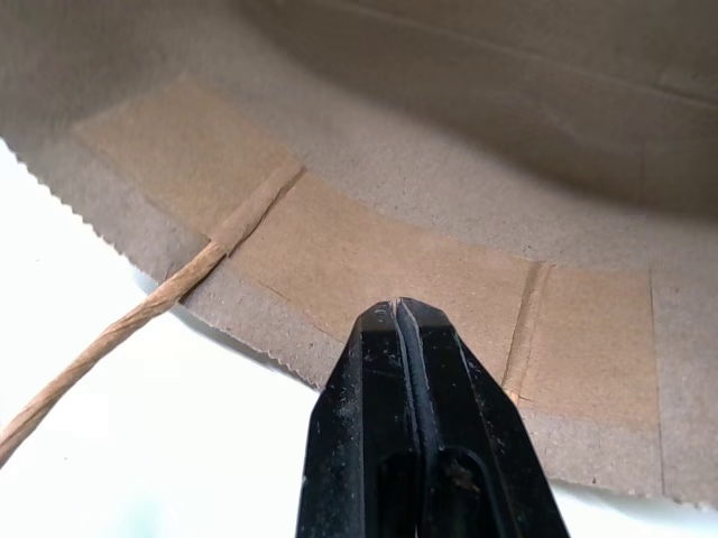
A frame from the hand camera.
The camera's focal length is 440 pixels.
Input: Give the 3D distance separating pixel (550, 428) and pixel (148, 223). Round it.
Output: ~12 cm.
Input: From the camera, how far is pixel (550, 428)? Round it.
Output: ~11 cm.
Input: From the viewpoint of this shot, is pixel (504, 246) under 9.6 cm away?
Output: No.
